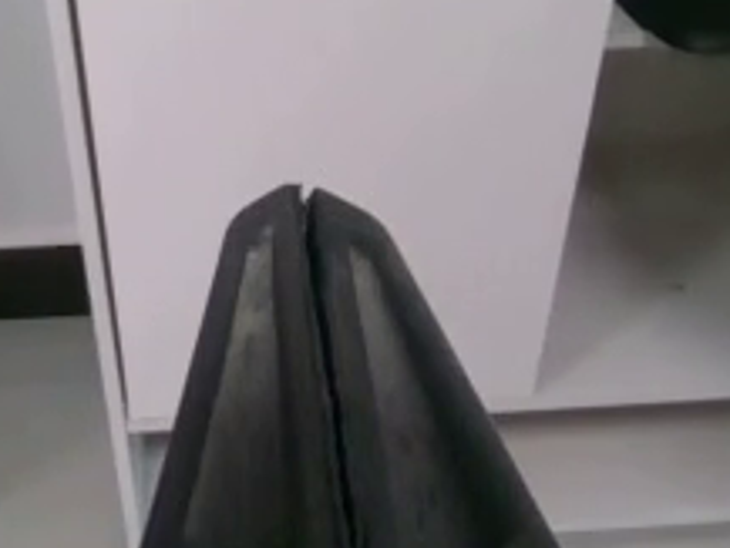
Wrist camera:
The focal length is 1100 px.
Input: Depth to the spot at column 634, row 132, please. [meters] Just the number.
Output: 0.860
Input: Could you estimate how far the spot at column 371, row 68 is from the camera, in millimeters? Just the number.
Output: 522
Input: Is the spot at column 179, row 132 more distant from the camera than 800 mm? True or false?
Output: false
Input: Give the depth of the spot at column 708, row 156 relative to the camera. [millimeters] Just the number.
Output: 854
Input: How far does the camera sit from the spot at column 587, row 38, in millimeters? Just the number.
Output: 528
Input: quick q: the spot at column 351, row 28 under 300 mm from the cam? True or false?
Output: false
